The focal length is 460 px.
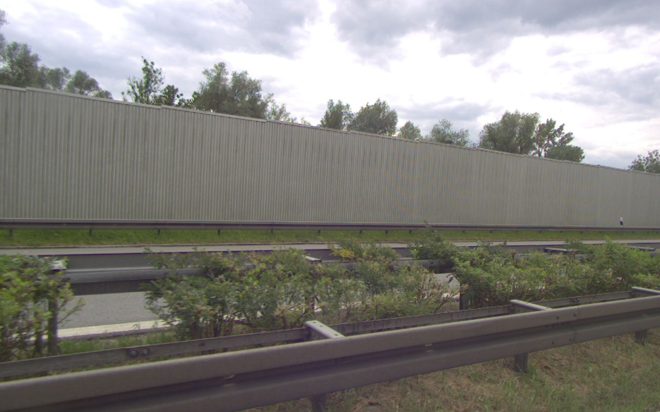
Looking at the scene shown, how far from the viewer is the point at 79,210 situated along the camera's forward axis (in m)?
14.9

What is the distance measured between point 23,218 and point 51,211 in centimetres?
203

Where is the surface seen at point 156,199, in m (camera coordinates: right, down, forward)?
(-6.15, -0.24, 16.13)

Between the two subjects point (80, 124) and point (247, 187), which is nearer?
point (80, 124)

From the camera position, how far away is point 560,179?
28919 mm

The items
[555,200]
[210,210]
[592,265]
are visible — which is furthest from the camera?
[555,200]

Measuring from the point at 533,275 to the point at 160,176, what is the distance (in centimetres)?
1419

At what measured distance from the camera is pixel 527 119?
6549 centimetres

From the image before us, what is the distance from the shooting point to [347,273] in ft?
12.9

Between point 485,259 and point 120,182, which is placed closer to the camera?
point 485,259

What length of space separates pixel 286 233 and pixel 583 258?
11955 mm

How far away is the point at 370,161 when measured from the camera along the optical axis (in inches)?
826

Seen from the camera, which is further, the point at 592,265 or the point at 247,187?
the point at 247,187

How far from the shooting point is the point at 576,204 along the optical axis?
30.0m

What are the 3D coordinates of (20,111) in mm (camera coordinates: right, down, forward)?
(-9524, -2785, 13954)

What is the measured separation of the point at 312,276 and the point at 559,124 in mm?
76428

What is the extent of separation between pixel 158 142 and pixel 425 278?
14200mm

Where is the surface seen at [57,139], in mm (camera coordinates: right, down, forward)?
(-8705, -2035, 14494)

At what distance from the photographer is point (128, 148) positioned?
15.6m

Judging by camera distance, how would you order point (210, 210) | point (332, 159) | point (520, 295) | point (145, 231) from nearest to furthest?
point (520, 295)
point (145, 231)
point (210, 210)
point (332, 159)

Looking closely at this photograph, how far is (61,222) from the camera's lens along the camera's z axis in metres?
13.0

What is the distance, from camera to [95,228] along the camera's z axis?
13927 mm

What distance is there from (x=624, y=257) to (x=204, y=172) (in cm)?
1411
